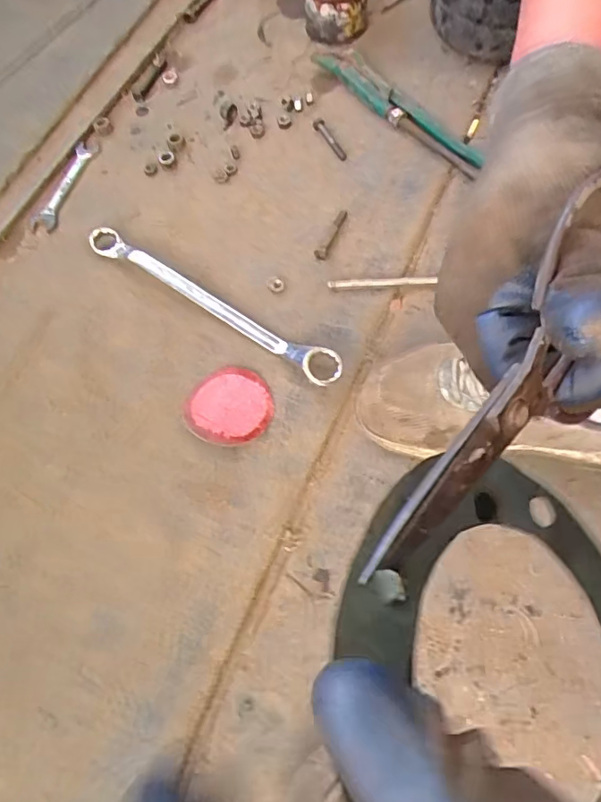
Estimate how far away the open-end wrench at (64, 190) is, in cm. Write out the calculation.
Edge pixels: (95, 141), (43, 229)
Actual span across the line of sight ≈ 14.6 cm
Span in the image = √((95 − 43)² + (229 − 141)²) = 102 px
Focal length ≈ 550 px
Depth = focal length × actual span ÷ span in the image = 550 × 14.6 ÷ 102 = 78.7 cm
